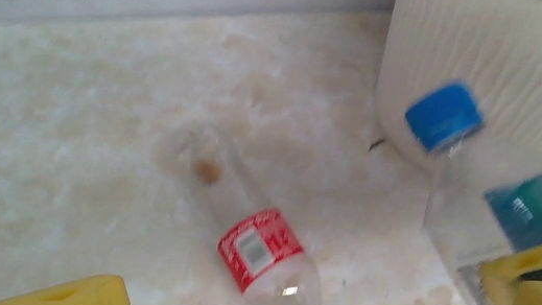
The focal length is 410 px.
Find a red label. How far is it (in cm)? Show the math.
Pixel: (263, 239)
Endpoints: (227, 266), (288, 225)
Size in pixels = √((288 - 227)² + (266 - 225)²) = 73 px
Actual size ≈ 5.8 cm
Distance from the camera = focal length × actual size / size in pixels = 410 × 5.8 / 73 = 32.6 cm
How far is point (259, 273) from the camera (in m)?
0.313
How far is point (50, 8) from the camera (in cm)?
52.1
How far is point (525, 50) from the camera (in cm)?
29.1
